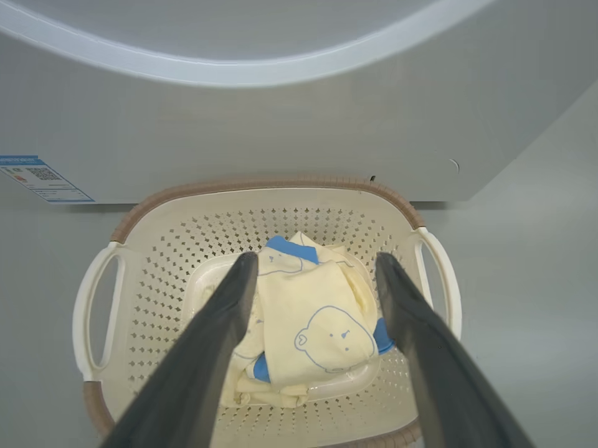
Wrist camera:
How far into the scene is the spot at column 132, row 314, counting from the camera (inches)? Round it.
About 12 in.
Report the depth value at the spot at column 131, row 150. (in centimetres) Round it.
Estimated at 31 cm.
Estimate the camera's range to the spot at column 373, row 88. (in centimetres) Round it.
Roughly 23 cm.
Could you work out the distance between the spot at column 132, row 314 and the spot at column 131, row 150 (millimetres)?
About 159 mm.
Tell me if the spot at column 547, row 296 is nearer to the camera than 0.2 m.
No
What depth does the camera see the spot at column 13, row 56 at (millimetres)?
Roughly 208 mm from the viewpoint.
